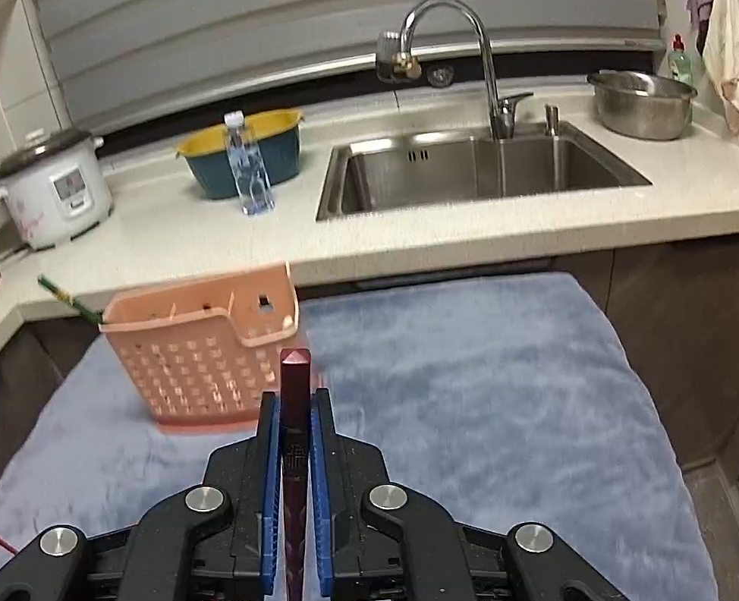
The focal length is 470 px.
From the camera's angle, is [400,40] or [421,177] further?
[421,177]

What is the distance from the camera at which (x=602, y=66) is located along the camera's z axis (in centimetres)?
106.1

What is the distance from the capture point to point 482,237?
24.28 inches

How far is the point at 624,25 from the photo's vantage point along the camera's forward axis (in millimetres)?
961

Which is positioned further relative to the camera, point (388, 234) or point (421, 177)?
point (421, 177)

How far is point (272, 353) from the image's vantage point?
1.364 feet

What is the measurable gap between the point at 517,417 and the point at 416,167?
2.556 ft

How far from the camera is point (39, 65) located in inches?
37.31

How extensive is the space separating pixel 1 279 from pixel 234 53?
78.3cm

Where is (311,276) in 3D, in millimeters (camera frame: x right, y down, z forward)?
(-80, -33, 648)

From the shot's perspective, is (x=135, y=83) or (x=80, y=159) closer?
(x=80, y=159)

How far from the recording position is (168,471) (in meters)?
0.417

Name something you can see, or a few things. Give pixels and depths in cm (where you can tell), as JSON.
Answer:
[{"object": "basket", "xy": [203, 366], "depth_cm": 41.1}, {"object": "dark red chopstick", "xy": [294, 388], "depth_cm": 10.5}, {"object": "green chopstick", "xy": [63, 295]}]

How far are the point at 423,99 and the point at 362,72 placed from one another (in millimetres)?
176

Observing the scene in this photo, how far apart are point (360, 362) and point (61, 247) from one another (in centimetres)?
77.8

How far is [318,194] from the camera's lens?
0.833 metres

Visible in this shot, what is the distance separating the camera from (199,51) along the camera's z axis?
101.4cm

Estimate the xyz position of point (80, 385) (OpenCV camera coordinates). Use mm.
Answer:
(-391, 121, 550)
